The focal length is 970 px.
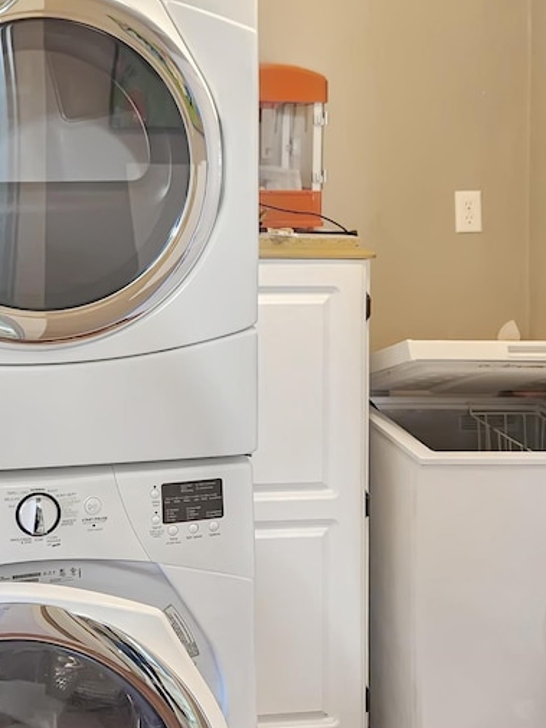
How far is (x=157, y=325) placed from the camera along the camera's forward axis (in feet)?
4.67

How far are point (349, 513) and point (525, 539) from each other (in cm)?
37

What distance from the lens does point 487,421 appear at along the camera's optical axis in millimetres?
2536

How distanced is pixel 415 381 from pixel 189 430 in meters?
0.93

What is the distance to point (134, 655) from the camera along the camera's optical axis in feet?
4.26

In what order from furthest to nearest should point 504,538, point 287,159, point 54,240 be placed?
point 287,159, point 504,538, point 54,240

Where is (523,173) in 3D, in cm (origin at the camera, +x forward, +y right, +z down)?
(275, 70, -53)

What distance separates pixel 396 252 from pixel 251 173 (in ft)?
4.28

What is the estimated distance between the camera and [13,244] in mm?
1368

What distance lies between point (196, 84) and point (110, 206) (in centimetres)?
22

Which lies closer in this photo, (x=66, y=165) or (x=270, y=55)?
(x=66, y=165)

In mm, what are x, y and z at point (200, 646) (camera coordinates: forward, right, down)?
(1466, -109, 422)

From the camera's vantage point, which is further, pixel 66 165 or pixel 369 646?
pixel 369 646

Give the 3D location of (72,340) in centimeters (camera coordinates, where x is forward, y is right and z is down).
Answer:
(138, -29, -3)

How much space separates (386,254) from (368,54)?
544mm

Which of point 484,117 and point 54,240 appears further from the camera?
point 484,117

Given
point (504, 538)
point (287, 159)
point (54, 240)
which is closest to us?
point (54, 240)

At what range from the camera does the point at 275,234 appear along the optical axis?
6.81 ft

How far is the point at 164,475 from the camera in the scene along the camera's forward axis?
146 centimetres

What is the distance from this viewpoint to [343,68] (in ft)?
8.56

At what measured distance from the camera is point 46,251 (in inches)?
54.3

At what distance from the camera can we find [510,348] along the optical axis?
201 cm

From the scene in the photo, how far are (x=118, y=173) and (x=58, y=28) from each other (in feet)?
0.73
